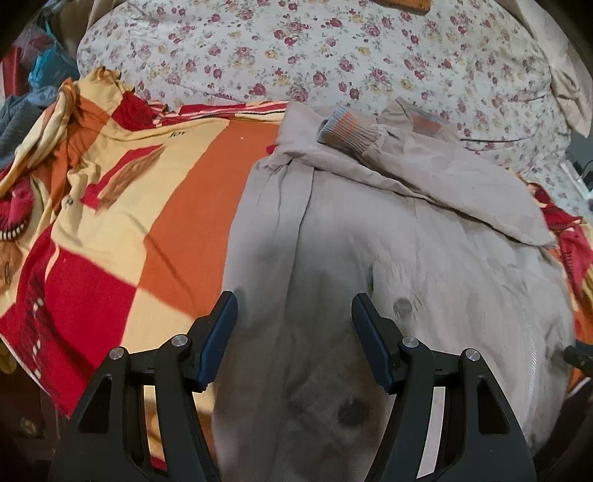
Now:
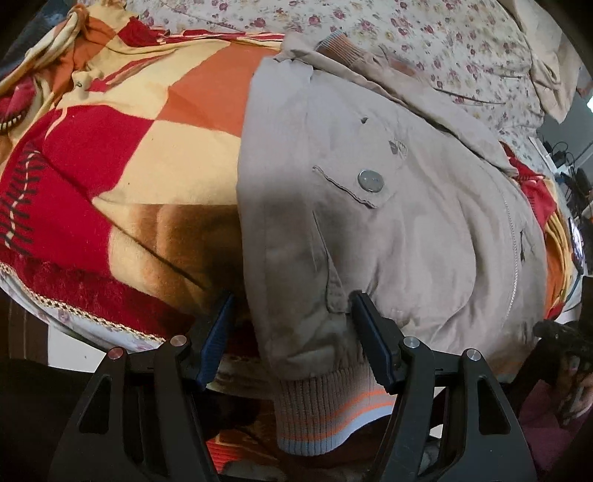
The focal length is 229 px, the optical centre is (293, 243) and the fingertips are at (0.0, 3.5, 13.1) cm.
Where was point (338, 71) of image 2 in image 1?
[346, 171]
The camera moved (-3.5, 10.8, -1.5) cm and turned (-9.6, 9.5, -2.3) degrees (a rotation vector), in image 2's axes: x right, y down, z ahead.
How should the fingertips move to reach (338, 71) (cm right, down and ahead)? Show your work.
In image 1: (346, 171)
Lens distortion: too large to triangulate
Estimated depth ≈ 22.2 cm
Right of the camera ≈ 5.5 cm
Down from the camera ≈ -21.3 cm
From the fingertips = (right, down, depth) - fingertips = (5.5, -21.3, 22.2) - (0.0, 3.5, 13.1) = (5.5, -24.8, 9.1) cm
If I closed now, would that point be between the fingertips? no
